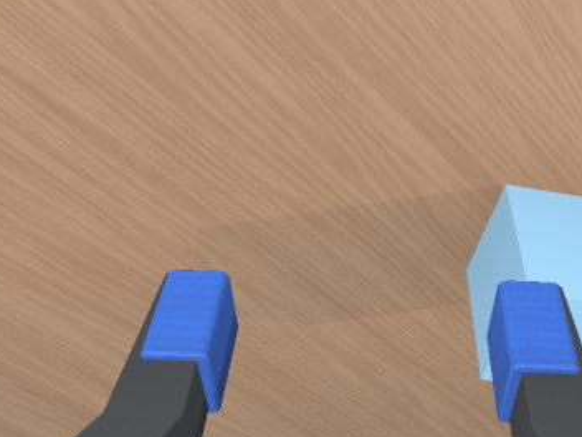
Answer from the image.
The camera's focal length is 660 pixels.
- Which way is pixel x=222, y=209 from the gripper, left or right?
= left
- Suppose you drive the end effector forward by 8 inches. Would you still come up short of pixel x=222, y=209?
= No
